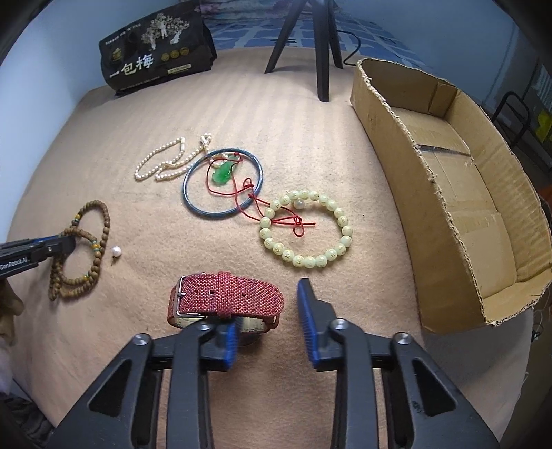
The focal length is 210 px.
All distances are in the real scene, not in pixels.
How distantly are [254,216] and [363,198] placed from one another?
86mm

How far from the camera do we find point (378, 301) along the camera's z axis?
0.12m

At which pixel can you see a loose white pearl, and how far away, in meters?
[116, 251], 0.145 meters

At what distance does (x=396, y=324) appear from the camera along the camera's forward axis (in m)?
0.11

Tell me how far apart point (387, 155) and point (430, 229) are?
7.5cm

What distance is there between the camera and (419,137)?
0.574 ft

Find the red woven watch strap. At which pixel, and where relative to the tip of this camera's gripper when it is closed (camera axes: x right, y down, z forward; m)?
[228,299], offset (-0.019, -0.008, -0.047)

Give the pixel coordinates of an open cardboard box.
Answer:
(466,193)

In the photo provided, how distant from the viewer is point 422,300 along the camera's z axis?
0.11 m

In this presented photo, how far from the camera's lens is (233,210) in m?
0.16

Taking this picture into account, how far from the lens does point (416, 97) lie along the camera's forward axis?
185mm

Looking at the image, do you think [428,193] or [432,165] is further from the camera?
[432,165]

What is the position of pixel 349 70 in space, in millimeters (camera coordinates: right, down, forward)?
(130, -265, 264)

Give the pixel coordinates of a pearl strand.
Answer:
(166,162)

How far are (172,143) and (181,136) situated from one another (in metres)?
0.01

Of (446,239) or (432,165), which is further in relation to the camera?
(432,165)

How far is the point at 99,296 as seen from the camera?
13.3 cm

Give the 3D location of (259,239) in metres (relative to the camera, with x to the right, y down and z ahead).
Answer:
(-0.008, 0.007, 0.146)

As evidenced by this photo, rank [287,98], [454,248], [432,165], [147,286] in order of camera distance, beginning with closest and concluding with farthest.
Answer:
[454,248] < [147,286] < [432,165] < [287,98]

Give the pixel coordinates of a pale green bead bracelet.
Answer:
(307, 233)

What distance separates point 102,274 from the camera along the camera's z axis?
141mm

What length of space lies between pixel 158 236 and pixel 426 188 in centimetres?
18.8

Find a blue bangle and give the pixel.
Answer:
[223,183]
